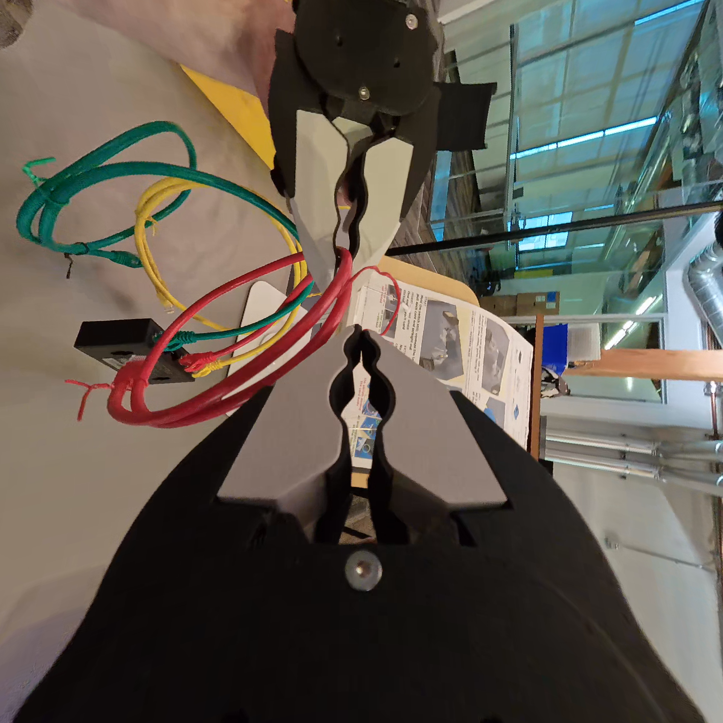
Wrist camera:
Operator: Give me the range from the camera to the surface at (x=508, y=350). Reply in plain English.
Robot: The camera's distance to the surface at (x=508, y=350) comes out to 0.553 m.
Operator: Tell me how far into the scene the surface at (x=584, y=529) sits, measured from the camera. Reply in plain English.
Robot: Relative to the camera, the surface at (x=584, y=529) sits at a depth of 0.059 m.
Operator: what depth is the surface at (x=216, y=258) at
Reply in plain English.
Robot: The z-distance from the camera to the surface at (x=216, y=258) is 0.431 m.
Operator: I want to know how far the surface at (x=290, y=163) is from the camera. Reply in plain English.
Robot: The camera sees the surface at (x=290, y=163) at a depth of 0.155 m.
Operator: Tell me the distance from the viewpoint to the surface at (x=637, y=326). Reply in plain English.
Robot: In camera coordinates, the surface at (x=637, y=326) has a depth of 3.517 m.
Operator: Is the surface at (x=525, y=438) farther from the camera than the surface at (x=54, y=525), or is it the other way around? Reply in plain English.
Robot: When the surface at (x=525, y=438) and the surface at (x=54, y=525) are compared by camera distance, the farther is the surface at (x=525, y=438).
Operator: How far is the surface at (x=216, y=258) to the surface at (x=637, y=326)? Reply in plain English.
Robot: The real-world distance between the surface at (x=216, y=258) and the surface at (x=637, y=326) is approximately 4.602 m.
